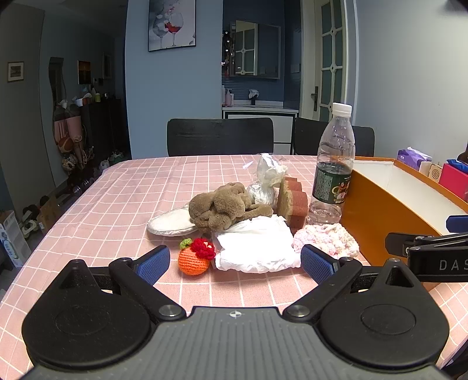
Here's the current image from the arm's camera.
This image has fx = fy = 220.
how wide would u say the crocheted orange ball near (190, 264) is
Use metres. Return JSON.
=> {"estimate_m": 0.038}
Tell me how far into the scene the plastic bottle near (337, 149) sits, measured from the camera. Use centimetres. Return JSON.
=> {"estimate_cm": 29.7}
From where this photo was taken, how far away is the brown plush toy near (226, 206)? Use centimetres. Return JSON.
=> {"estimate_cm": 27.1}
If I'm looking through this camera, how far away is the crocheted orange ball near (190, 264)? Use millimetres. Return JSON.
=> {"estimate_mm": 258}
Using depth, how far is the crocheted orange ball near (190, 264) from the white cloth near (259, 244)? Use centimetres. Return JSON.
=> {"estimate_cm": 8.9}
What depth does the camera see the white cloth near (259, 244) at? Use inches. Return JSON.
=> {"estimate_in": 10.6}
